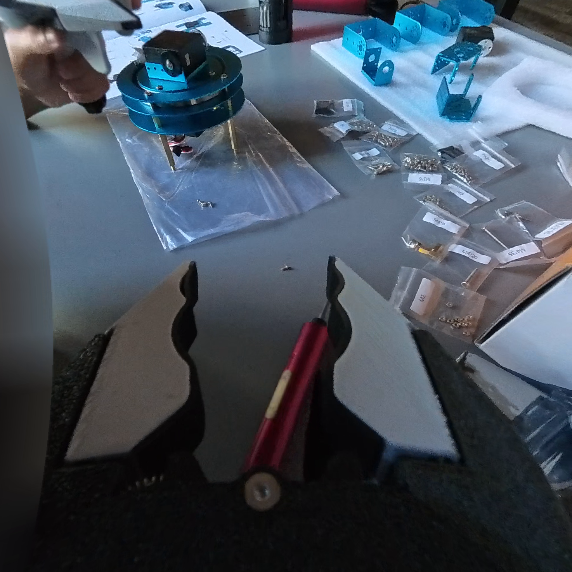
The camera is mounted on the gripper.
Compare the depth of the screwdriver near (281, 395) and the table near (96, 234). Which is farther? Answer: The farther one is the table.
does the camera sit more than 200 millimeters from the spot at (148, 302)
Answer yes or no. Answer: no
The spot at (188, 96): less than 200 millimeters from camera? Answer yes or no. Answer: no
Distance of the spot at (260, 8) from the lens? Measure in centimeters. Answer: The camera is 49.3 centimeters from the spot at (260, 8).
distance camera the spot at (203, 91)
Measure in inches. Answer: Estimated at 10.8 inches.
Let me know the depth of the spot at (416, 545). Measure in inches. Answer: The depth is 1.8 inches.
